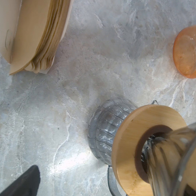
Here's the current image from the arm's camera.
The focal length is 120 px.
<question>I'd like to know the distance between point (148, 146) and the wooden collar located at (132, 140). (Unit: centimetres) Reply in plain English.</question>
<answer>roughly 2.0 cm</answer>
<question>I want to know how far the wooden collar located at (132, 140) is from the camera. (Unit: centimetres) Reply in plain English.</question>
<answer>12.2 cm.</answer>
<question>From the camera, how far is point (139, 88) (centimetres)? Reply in plain English.</question>
<answer>25.2 cm, roughly.</answer>
<question>Estimate depth: point (170, 18). (Unit: centimetres) Reply in plain English.</question>
<answer>That's 27.3 cm.</answer>
<question>How far away does point (54, 140) sit from the point where this was shot (centimetres)? Reply in plain English.</question>
<answer>It's about 20.4 cm away.</answer>
